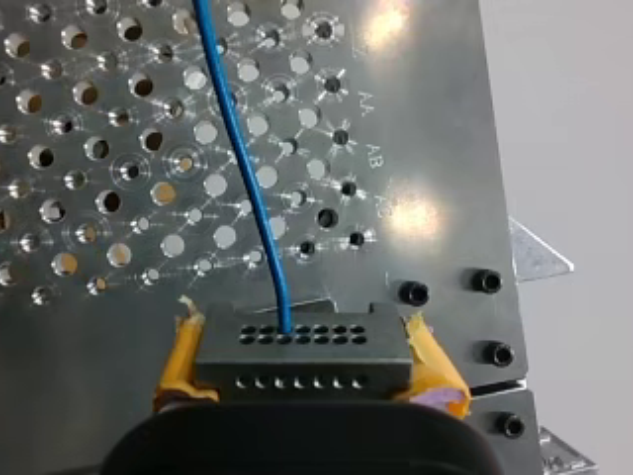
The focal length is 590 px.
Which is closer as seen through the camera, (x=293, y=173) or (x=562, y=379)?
(x=293, y=173)

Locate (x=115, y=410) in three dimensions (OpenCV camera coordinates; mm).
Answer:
(-76, 66, 223)

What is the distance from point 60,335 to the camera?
0.219 metres

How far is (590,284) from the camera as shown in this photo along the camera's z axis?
0.281 metres

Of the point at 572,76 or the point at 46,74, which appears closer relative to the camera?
the point at 46,74

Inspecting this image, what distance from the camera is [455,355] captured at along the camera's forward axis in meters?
0.241

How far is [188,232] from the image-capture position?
22.3 centimetres

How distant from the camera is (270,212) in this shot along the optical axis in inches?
8.95

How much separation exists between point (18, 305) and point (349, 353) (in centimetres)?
15.3

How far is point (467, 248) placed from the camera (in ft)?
0.786

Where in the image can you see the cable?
[238, 149]

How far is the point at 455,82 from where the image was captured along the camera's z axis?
0.772 feet

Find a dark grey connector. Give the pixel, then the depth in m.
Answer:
(297, 351), 0.118 m

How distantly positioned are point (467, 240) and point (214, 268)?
0.100 metres

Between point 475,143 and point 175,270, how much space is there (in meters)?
0.127

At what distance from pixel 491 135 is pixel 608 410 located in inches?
6.00

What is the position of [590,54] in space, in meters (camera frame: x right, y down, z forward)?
(0.119, -0.080, 0.268)

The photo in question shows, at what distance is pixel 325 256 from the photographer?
232mm

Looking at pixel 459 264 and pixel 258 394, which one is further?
pixel 459 264
